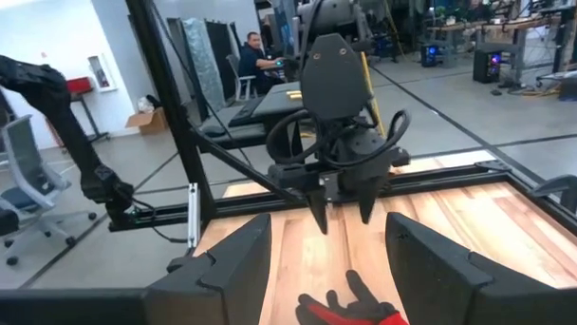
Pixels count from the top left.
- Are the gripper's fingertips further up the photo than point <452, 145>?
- no
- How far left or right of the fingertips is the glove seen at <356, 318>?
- 0.06 m to the right
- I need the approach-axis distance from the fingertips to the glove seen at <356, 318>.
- about 0.20 m
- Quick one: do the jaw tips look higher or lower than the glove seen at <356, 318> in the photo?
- higher
